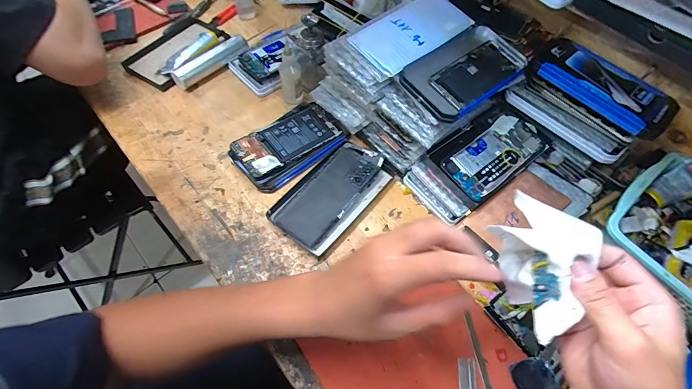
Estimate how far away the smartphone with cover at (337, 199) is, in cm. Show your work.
Edge pixels: (376, 152), (293, 240)
Real size: about 17.6 cm
Apparent size = sqrt((376 - 293)^2 + (240 - 152)^2) = 121 px
Focal length: about 350 px
Distance = focal length * real size / apparent size = 350 * 17.6 / 121 = 50.9 cm
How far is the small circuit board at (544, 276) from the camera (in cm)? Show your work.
Edge pixels: (538, 251), (539, 305)
Real size: about 4.1 cm
Apparent size = sqrt((539 - 538)^2 + (305 - 251)^2) = 54 px
Distance = focal length * real size / apparent size = 350 * 4.1 / 54 = 26.6 cm
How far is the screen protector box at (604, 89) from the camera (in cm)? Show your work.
Edge pixels: (534, 55), (665, 129)
Real size: about 19.8 cm
Apparent size = sqrt((665 - 534)^2 + (129 - 55)^2) = 150 px
Distance = focal length * real size / apparent size = 350 * 19.8 / 150 = 46.2 cm
